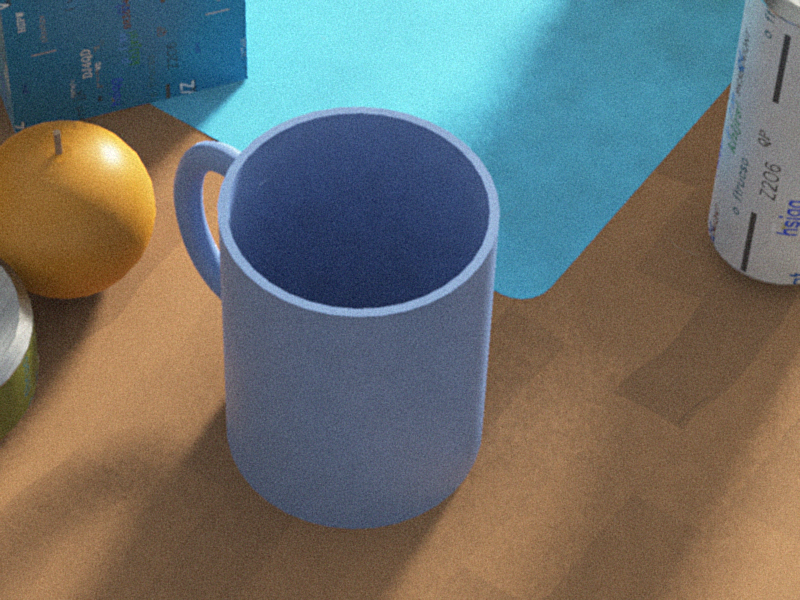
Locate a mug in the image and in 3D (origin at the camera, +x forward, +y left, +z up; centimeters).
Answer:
(348, 375), at (82.4, 1.6, -2.3)

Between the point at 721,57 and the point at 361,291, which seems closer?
the point at 361,291

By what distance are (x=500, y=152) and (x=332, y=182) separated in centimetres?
13.4

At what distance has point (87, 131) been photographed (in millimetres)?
925

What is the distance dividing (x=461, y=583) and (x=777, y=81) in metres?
0.197

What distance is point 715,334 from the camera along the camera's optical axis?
0.945 metres

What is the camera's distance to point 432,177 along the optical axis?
868 millimetres

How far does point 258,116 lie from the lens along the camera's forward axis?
100.7cm

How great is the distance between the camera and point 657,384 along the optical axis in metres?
0.930

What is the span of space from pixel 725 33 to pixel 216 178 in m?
0.212

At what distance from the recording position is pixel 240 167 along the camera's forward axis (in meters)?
0.840

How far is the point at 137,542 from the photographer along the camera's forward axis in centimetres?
88.1

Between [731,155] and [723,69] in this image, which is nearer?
[731,155]

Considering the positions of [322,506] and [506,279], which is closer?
[322,506]

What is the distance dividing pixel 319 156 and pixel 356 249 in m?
0.050

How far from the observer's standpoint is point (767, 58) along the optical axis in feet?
2.886

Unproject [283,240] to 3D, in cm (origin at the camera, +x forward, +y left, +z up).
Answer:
(89.1, 3.9, 2.0)

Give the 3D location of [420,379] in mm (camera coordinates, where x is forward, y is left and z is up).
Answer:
(833, -6, -25)
